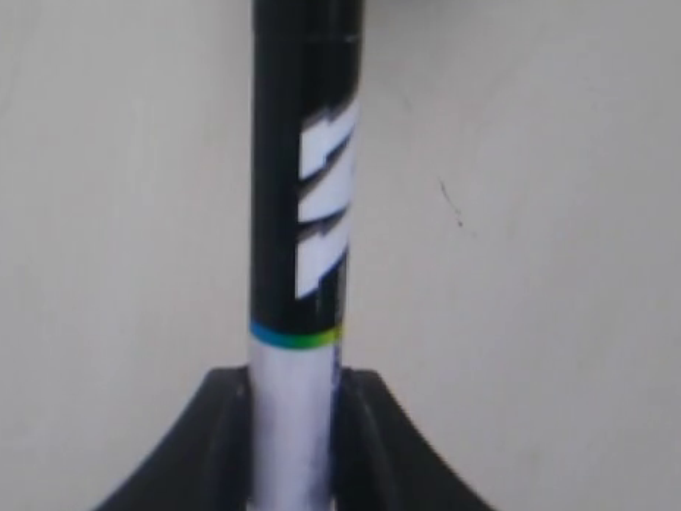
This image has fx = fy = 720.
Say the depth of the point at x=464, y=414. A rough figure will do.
Roughly 30 cm.

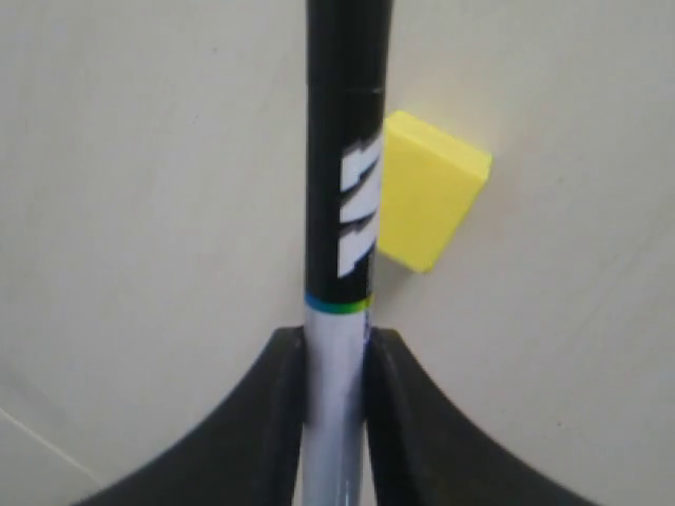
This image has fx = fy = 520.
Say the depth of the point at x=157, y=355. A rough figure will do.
Roughly 44 cm.

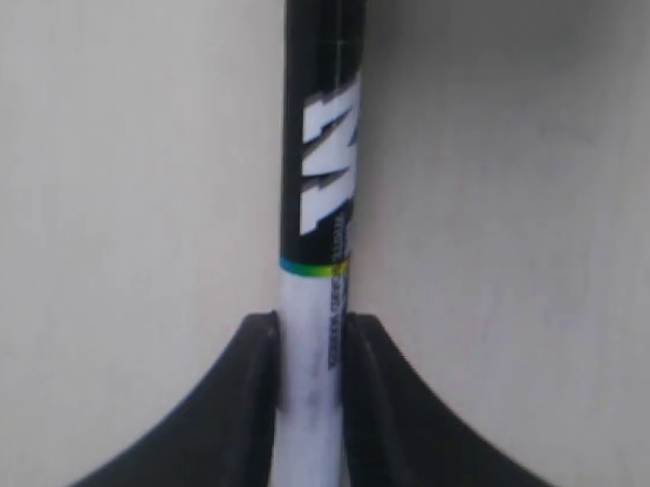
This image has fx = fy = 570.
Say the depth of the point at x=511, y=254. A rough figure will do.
Roughly 12 cm.

